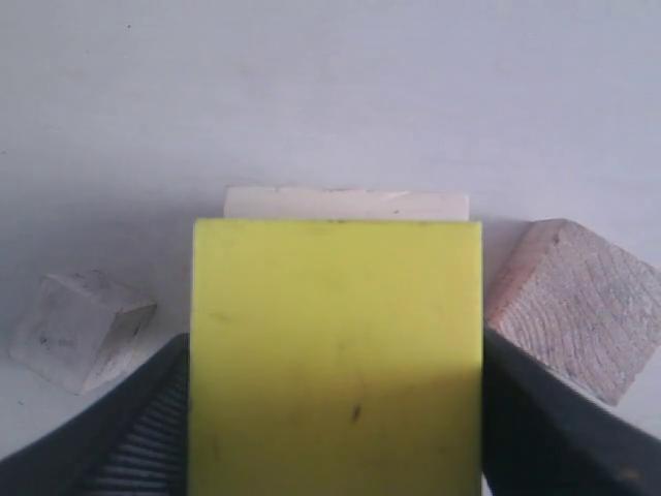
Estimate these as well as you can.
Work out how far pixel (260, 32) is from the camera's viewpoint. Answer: 25.1 cm
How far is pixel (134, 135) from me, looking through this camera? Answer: 26.0 cm
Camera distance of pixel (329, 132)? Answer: 24.6 cm
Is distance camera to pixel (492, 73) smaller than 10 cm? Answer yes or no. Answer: No
